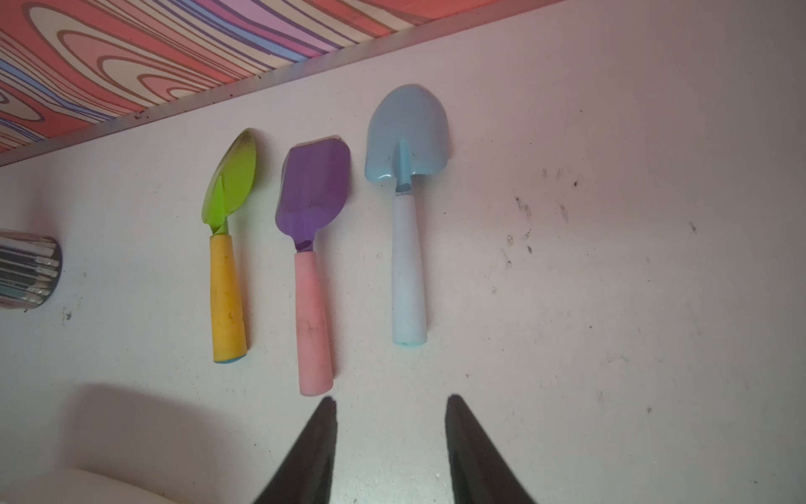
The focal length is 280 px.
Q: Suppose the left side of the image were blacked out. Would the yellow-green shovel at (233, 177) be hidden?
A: yes
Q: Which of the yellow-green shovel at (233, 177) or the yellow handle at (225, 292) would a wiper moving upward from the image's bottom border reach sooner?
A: the yellow handle
